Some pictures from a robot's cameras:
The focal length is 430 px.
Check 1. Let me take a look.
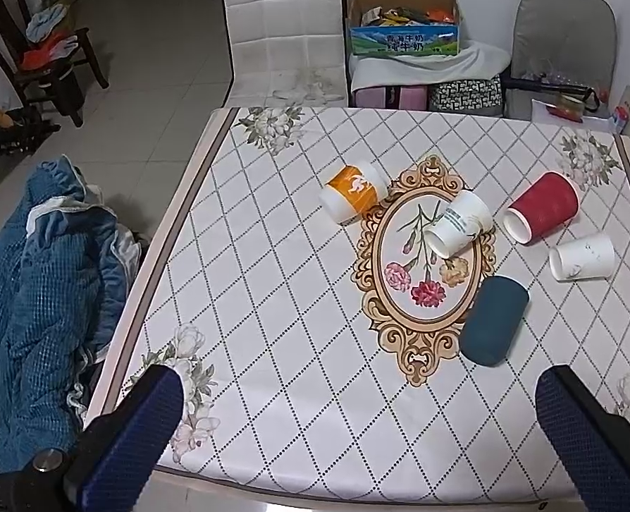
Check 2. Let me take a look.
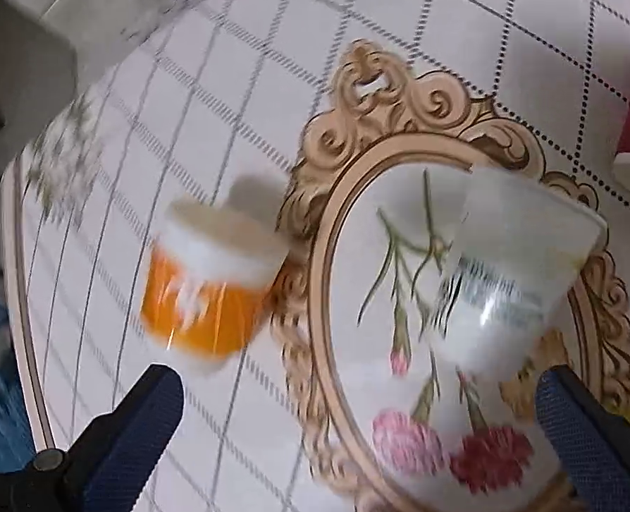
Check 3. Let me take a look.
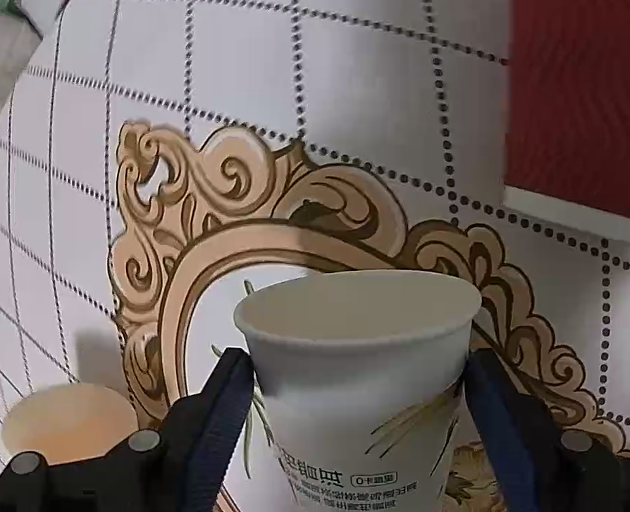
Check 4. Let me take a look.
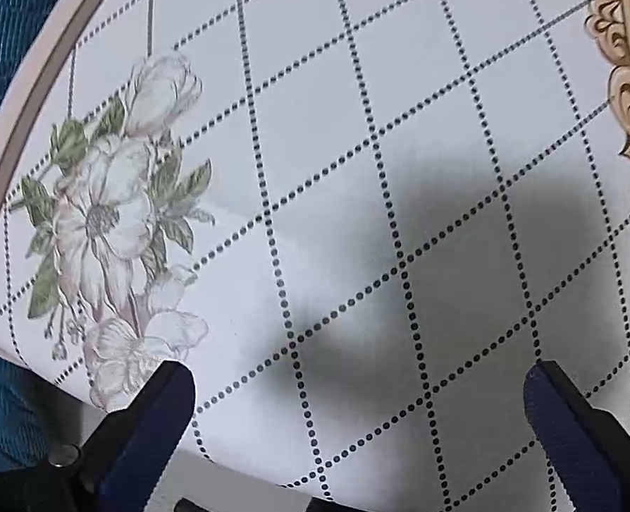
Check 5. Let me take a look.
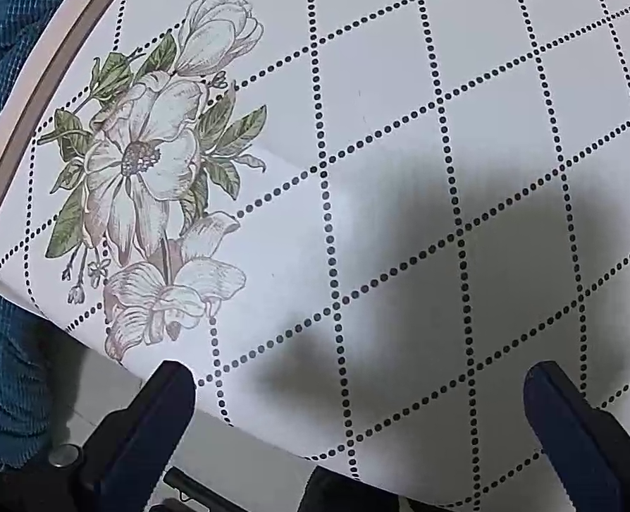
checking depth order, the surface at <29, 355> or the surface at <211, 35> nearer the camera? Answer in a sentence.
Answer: The surface at <211, 35> sits closer.
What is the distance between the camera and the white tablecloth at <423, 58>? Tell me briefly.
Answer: Around 18.6 cm.
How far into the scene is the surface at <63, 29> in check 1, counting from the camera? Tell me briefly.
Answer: About 181.4 cm.
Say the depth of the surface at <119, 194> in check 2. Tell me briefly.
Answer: 33.8 cm.
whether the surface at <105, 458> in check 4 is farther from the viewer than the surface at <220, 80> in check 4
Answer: No
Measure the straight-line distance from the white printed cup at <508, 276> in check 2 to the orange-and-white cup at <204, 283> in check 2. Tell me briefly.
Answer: 14.3 cm or so.
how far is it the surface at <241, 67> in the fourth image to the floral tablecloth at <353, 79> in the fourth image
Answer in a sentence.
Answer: It comes to 5.9 cm.
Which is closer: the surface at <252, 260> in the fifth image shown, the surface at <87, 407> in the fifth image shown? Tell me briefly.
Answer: The surface at <252, 260> in the fifth image shown.
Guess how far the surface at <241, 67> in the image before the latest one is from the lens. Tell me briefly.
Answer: Estimated at 21.0 cm.
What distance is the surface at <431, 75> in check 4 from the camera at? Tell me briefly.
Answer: Somewhere near 20.0 cm.
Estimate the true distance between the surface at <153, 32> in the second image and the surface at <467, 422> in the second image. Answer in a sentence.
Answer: The distance is about 88.5 cm.
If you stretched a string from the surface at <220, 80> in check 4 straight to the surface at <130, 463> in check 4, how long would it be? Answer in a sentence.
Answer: I'd say 18.9 cm.
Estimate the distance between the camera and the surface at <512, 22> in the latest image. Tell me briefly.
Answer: 18.2 cm.
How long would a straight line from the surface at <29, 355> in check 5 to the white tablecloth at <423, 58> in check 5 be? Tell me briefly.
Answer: Close to 89.8 cm.
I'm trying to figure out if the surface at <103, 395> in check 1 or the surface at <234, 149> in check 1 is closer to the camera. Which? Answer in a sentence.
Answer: The closer one is the surface at <103, 395> in check 1.
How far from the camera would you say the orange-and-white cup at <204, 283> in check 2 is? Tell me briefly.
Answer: 21.3 cm, roughly.
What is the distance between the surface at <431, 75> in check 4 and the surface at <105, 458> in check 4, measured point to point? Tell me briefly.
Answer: ~20.9 cm
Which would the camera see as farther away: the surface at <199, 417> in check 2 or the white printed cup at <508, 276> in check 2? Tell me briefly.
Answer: Probably the surface at <199, 417> in check 2.
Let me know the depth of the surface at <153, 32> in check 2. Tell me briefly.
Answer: About 76.6 cm from the camera.
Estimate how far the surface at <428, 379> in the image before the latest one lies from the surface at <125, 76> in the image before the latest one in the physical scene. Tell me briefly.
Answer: Approximately 22.9 cm.
